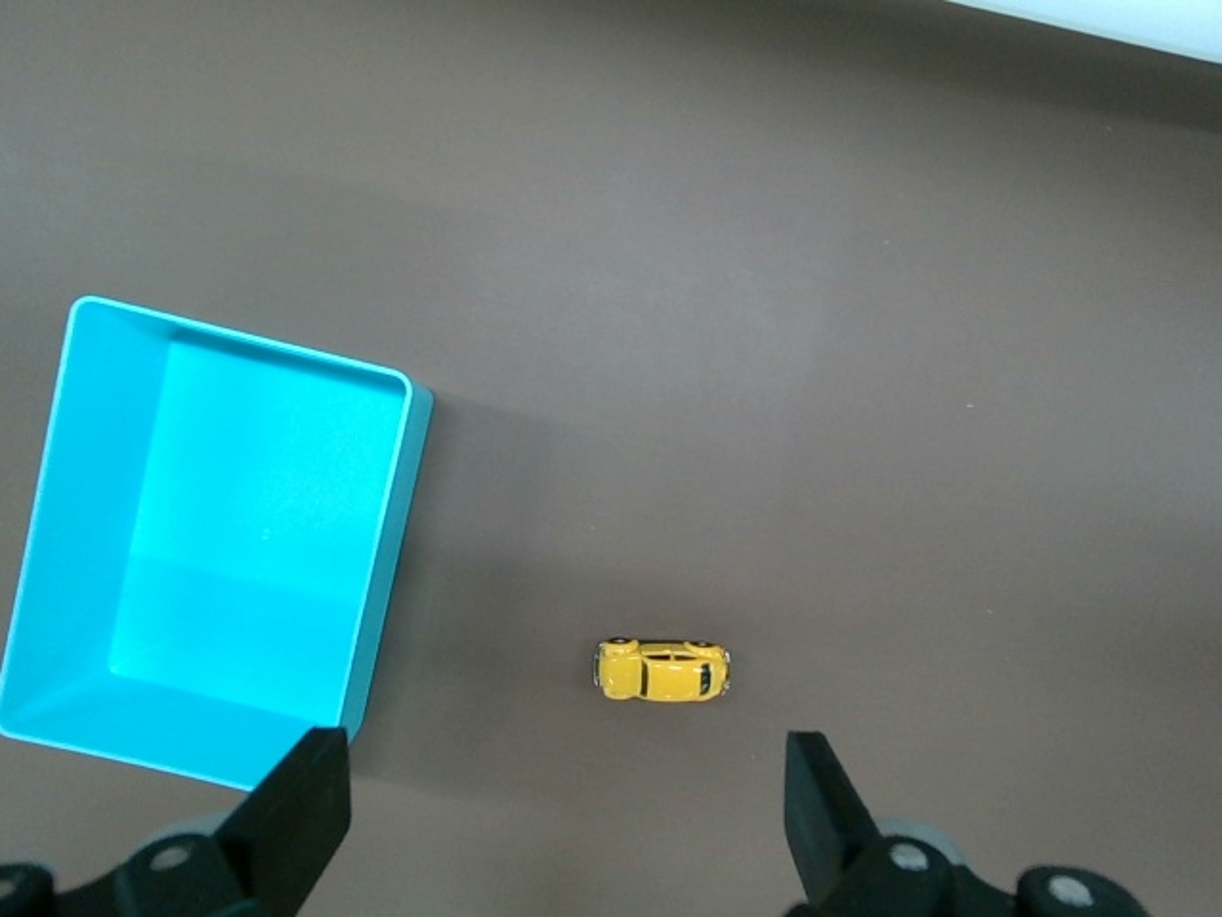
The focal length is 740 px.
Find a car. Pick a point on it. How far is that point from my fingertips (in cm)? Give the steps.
Where the fingertips would meet: at (570, 746), depth ≈ 16.4 cm
Car: at (661, 669), depth ≈ 57.4 cm
Forward = object depth - fingertip depth = 57.4 - 16.4 = 41.0 cm
Right of the fingertips ≈ 4.5 cm
Down from the fingertips ≈ 9.5 cm
Straight-line distance = √(forward² + right² + down²) = √(41.0² + 4.5² + 9.5²) = 42.3 cm
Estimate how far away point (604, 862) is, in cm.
64.3
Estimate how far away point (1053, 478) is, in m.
0.602
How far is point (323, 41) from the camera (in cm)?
56.7
